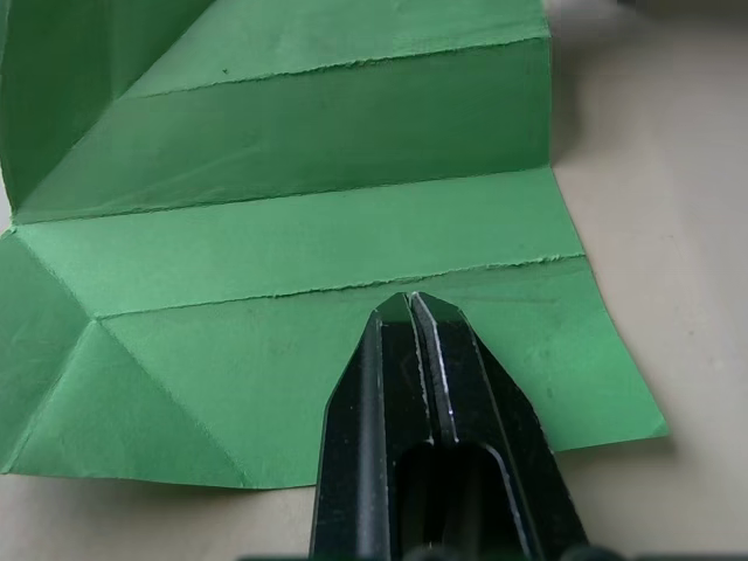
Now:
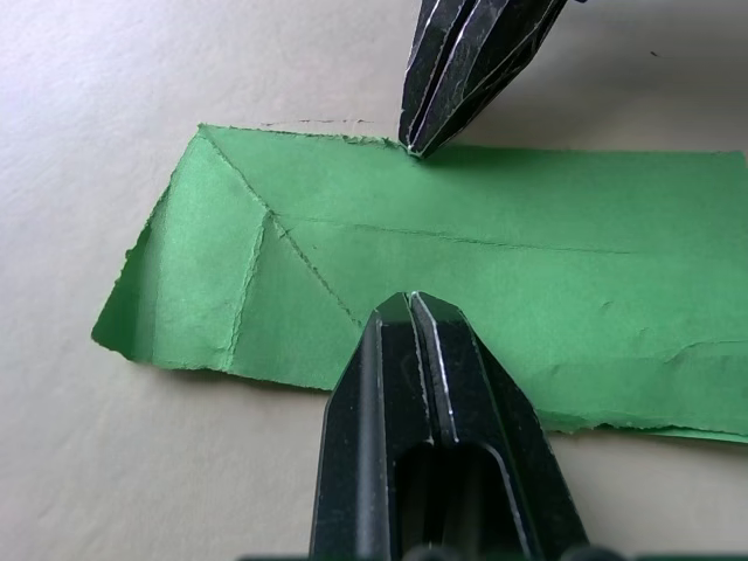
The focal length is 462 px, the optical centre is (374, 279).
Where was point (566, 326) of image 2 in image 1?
hidden
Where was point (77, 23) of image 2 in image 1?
out of view
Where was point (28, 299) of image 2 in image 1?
out of view
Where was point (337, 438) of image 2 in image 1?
on the gripper
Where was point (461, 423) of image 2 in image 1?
on the gripper
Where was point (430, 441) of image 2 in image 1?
on the gripper
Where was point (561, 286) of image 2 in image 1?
hidden
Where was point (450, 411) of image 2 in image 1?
on the gripper
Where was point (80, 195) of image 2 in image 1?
out of view
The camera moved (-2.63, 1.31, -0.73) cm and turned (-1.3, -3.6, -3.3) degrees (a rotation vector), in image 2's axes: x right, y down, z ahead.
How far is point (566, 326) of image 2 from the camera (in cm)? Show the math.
In image 1: hidden, so can't triangulate
Depth ≈ 9.8 cm
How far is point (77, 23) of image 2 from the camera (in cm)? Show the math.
In image 1: out of view, so can't triangulate
Depth ≈ 16.7 cm
